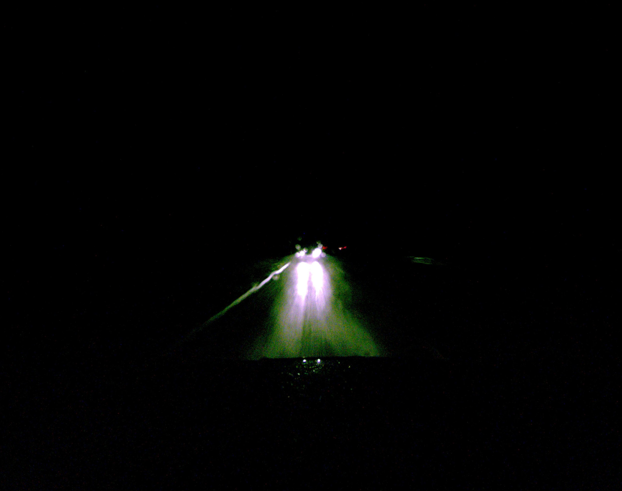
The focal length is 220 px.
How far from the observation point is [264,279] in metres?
10.3

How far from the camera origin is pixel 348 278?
1077 cm

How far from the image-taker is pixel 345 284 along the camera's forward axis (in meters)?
9.31

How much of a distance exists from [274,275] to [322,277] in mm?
2720

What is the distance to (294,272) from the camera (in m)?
13.9

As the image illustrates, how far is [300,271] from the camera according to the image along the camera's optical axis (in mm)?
14135

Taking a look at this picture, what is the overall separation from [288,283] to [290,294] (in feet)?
7.20

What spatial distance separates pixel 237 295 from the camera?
267 inches

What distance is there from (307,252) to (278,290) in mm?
15961

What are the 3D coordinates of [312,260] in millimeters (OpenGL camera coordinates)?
(56, -1388, -24614)

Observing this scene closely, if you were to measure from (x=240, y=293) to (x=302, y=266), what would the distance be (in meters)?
10.7

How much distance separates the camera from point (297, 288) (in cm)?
869

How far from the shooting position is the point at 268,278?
1067cm

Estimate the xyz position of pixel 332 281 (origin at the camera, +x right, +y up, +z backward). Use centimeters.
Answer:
(95, -156, -1001)

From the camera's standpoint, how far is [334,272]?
1313cm

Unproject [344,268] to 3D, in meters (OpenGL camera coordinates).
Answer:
(2.26, -1.47, -15.30)
